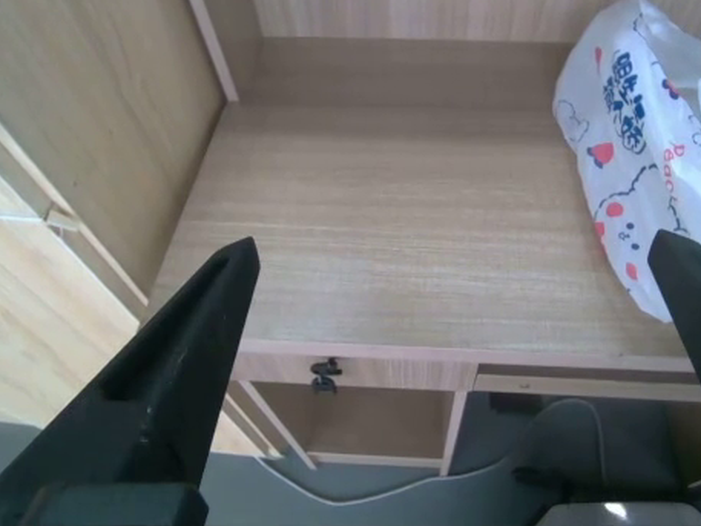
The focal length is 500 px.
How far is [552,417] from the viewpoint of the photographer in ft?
3.113

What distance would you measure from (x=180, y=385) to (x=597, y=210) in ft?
1.360

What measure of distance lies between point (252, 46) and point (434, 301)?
1.288 ft

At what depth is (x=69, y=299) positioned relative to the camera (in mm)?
465

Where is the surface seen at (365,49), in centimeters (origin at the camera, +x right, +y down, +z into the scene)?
(2.0, -26.1, 61.8)

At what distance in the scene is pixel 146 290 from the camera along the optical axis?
0.472 metres

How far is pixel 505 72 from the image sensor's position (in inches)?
22.66

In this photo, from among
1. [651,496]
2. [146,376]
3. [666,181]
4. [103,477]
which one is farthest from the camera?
[651,496]

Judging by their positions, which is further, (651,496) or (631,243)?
(651,496)

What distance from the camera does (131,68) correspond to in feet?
1.402

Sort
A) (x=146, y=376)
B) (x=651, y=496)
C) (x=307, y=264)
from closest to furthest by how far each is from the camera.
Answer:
(x=146, y=376)
(x=307, y=264)
(x=651, y=496)

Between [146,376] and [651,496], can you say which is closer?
[146,376]

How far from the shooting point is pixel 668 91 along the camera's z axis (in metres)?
0.370

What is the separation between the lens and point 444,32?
1.990ft

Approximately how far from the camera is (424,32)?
2.003ft

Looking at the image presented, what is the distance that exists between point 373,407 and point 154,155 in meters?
0.578

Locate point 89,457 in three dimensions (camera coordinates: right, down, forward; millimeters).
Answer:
(-37, 28, 76)

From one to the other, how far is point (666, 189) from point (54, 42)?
44.0cm

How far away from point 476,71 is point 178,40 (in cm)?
32.0

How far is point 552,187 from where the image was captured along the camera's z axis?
1.535 ft

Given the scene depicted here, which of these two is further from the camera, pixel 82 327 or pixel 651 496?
pixel 651 496

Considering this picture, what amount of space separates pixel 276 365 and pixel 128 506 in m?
0.409

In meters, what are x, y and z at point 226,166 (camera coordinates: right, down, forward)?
(-0.123, -0.096, 0.519)
